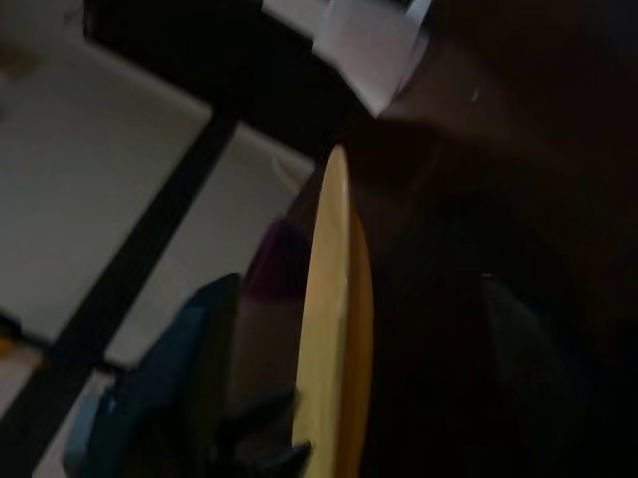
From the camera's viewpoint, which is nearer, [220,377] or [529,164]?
[220,377]

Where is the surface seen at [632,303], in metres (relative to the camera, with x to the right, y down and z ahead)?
(0.088, 0.020, 0.111)

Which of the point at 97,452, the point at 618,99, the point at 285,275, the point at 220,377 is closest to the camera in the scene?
the point at 97,452

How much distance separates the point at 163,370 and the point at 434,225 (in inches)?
7.29

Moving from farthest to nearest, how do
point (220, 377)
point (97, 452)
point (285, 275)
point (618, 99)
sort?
point (285, 275) → point (618, 99) → point (220, 377) → point (97, 452)

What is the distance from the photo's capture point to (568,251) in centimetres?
13.7

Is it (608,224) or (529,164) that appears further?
(529,164)

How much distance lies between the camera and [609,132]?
0.144m

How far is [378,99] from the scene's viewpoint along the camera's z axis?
461 millimetres

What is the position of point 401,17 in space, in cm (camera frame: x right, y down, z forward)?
(8.9, -22.2, 41.9)

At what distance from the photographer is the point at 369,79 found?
44.5 centimetres

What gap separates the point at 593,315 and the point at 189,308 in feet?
0.375

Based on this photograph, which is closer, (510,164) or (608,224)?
(608,224)

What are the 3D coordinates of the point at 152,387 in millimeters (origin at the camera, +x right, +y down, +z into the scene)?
(-28, 27, 71)

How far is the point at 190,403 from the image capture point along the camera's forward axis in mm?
74

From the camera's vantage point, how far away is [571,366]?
0.076 metres

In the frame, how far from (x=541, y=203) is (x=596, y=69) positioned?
0.205 feet

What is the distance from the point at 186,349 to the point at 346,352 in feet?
0.213

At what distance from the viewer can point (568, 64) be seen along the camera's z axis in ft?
0.608

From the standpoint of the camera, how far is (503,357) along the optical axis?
0.307 ft

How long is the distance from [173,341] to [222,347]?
18mm

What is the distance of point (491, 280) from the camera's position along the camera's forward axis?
0.355ft

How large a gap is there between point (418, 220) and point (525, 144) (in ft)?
0.264
